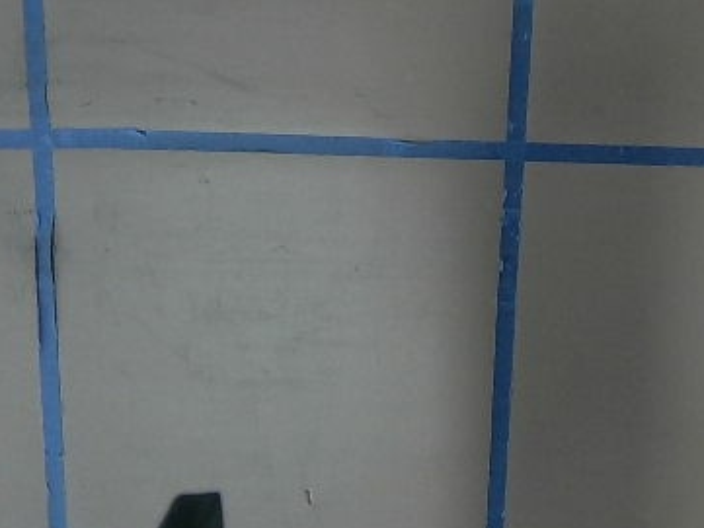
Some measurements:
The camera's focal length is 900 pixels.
what is distance of point 701,4 to the camera
Measure in inches. No need to be exact. Tell me briefly. 17 inches from the camera.
Tell me the distance from the viewpoint to point 10,154. Measure in inches. No need to be exact. Tell me briefly. I'd estimate 19 inches.
I'd like the distance from the camera to point 289,367. Measure in inches. No need to be exact. Tell me briefly. The depth is 19 inches.
How far would I have to move to get from point 422,258 to point 10,154 in a straight line? Measure in inches. No need to be exact. Tell me briefly. It comes to 9 inches.
distance camera point 422,258
Measure in inches. No need to be exact. Tell me briefly. Looks like 18 inches.
Quick one: depth of point 242,353? Measure in inches. No need to be exact. Tell me briefly. I'd say 19 inches.
I want to know how far point 156,373 is from the camera. Measure in inches. No need to be exact. Tell me briefly. 20 inches or so.
